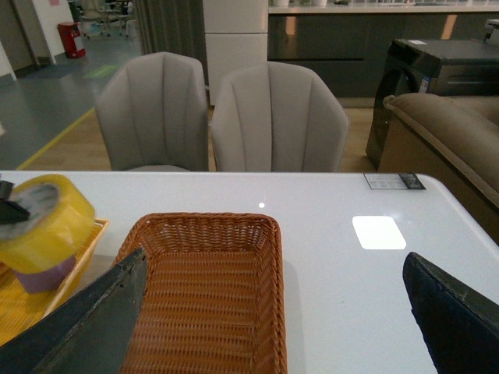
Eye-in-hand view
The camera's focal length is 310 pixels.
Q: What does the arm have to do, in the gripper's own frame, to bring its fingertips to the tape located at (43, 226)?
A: left: 23.4 centimeters; down: 13.2 centimeters; forward: 19.4 centimeters
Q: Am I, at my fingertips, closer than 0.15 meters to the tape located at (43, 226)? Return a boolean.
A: false
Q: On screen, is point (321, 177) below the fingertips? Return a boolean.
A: false
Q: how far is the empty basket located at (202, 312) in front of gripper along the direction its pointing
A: 22.8 centimeters
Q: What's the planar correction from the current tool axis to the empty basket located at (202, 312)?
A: left: 7.8 centimeters; down: 31.2 centimeters
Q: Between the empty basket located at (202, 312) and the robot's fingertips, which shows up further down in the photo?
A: the empty basket located at (202, 312)
